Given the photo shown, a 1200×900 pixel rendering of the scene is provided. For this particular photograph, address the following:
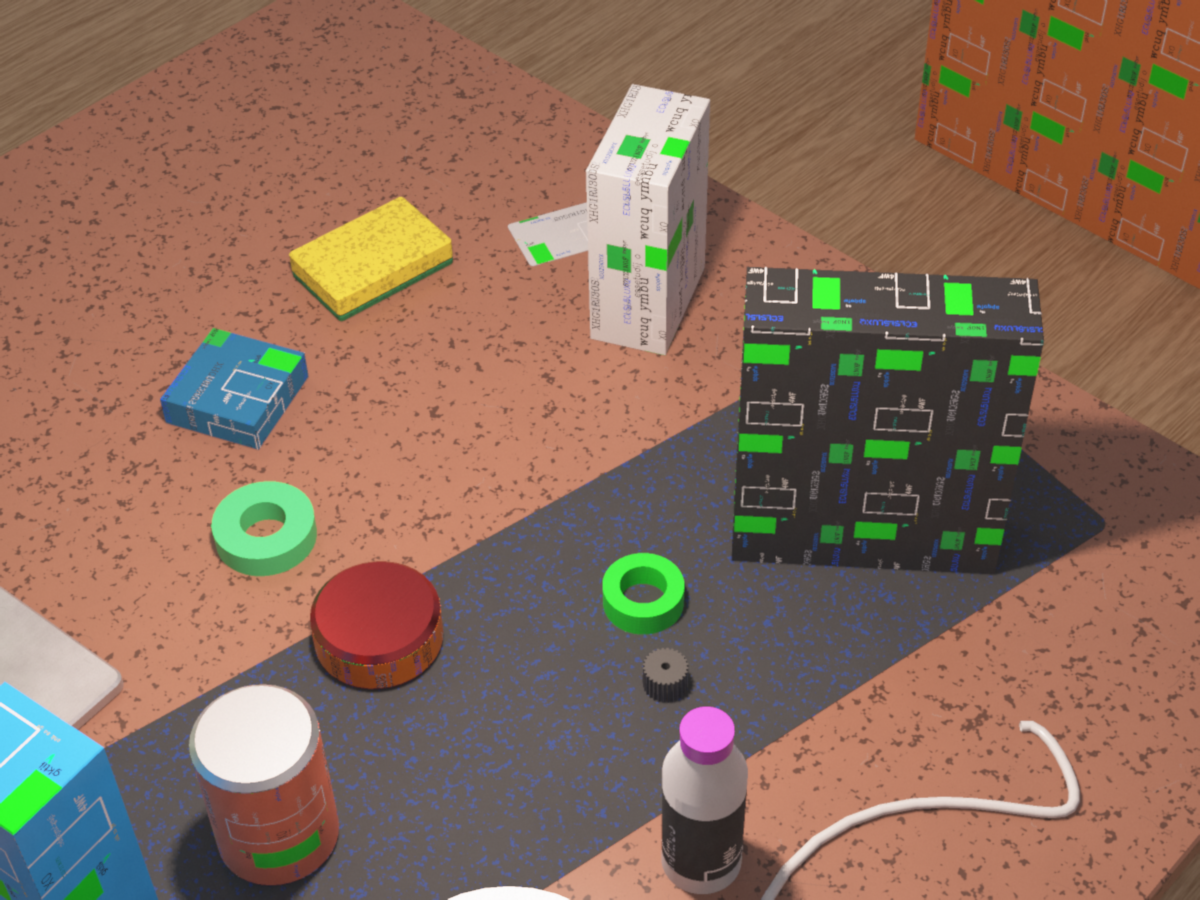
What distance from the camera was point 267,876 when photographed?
3.807ft

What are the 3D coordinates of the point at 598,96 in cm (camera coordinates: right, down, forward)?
(-0.2, -50.5, 278.8)

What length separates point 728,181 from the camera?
265.7 cm

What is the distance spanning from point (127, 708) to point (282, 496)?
186 mm

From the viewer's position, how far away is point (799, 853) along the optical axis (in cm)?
117.6

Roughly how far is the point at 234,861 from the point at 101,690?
6.66 inches

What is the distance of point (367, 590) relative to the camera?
128.0 centimetres

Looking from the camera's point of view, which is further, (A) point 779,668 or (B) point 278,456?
(B) point 278,456

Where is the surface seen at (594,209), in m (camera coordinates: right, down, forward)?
(-0.004, -0.171, 1.391)

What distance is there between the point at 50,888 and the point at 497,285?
25.65 inches

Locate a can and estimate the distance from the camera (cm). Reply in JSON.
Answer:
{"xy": [265, 784], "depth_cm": 109.4}

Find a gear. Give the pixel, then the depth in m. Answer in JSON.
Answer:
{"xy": [665, 675], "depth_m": 1.249}

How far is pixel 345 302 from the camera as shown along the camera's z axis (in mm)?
1493

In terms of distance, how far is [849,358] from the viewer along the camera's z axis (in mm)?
1186

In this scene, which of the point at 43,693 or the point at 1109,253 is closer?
the point at 43,693

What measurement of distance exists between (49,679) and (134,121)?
59.8 centimetres

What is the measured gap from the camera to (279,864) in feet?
3.779

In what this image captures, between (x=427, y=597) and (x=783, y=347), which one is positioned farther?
(x=427, y=597)

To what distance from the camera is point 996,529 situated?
4.236ft
